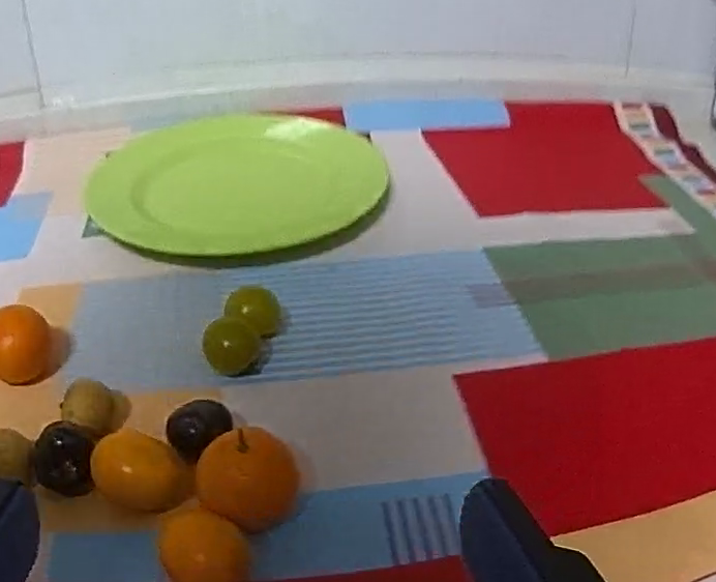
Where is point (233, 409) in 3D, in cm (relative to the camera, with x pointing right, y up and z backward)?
(-5.7, -5.5, -28.9)

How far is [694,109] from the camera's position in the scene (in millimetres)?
630

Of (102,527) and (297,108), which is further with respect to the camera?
(297,108)

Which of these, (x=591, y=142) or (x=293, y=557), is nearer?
(x=293, y=557)

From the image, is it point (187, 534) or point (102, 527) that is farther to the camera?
point (102, 527)

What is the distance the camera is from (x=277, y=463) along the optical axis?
0.229 meters

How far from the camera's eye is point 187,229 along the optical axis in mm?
407

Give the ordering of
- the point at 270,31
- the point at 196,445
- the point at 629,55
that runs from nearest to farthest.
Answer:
the point at 196,445, the point at 270,31, the point at 629,55

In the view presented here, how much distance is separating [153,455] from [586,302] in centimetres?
26.1

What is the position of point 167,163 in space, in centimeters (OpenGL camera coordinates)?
(-14.9, 10.3, -48.2)

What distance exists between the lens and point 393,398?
300 mm

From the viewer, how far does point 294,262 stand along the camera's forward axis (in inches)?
15.35

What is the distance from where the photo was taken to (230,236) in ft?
1.296

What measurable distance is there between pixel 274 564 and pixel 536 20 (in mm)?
539

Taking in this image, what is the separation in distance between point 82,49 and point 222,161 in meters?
0.174

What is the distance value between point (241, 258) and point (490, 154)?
0.250 metres

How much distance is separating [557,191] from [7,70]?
0.485 m

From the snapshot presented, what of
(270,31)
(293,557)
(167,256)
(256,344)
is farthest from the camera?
(270,31)

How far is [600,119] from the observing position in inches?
23.12

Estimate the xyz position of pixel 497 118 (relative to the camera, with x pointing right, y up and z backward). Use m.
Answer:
(0.133, 0.159, -0.571)

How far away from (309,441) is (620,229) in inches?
11.47

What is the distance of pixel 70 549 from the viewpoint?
0.723ft

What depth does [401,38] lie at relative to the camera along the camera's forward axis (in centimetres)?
55.5
